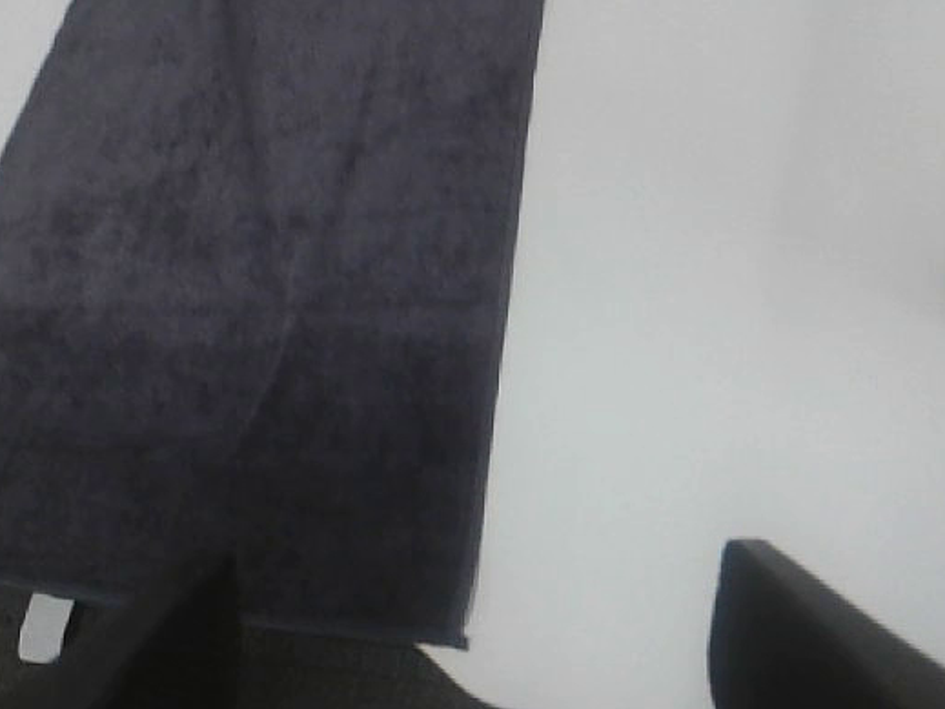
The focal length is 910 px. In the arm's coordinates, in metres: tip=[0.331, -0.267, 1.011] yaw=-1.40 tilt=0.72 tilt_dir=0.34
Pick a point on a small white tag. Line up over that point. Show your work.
Small white tag: at (44, 626)
Spot straight below the gripper: (546, 671)
Error right in the picture ≈ -0.219 m
Error up in the picture ≈ 0.019 m
Picture right, in the arm's axes = (cos(yaw), sin(yaw)) = (cos(-1.40), sin(-1.40)) = (0.170, -0.985)
Picture up, in the arm's axes = (-sin(yaw), cos(yaw)) = (0.985, 0.170)
Move = error right * picture right + error up * picture up = -0.219 * (0.170, -0.985) + 0.019 * (0.985, 0.170) = (-0.019, 0.219) m
Target = tip + move = (0.331, -0.267) + (-0.019, 0.219) = (0.312, -0.048) m
Distance to move = sqrt((-0.019)^2 + 0.219^2) = 0.220 m
Lined up already (within 0.02 m)? 0.220 >= 0.02, so no
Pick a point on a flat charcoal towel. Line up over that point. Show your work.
Flat charcoal towel: at (254, 296)
Spot straight below the gripper: (546, 671)
Error right in the picture ≈ -0.141 m
Error up in the picture ≈ 0.178 m
Picture right, in the arm's axes = (cos(yaw), sin(yaw)) = (cos(-1.40), sin(-1.40)) = (0.170, -0.985)
Picture up, in the arm's axes = (-sin(yaw), cos(yaw)) = (0.985, 0.170)
Move = error right * picture right + error up * picture up = -0.141 * (0.170, -0.985) + 0.178 * (0.985, 0.170) = (0.151, 0.169) m
Target = tip + move = (0.331, -0.267) + (0.151, 0.169) = (0.482, -0.098) m
Distance to move = sqrt(0.151^2 + 0.169^2) = 0.227 m
Lined up already (within 0.02 m)? 0.227 >= 0.02, so no
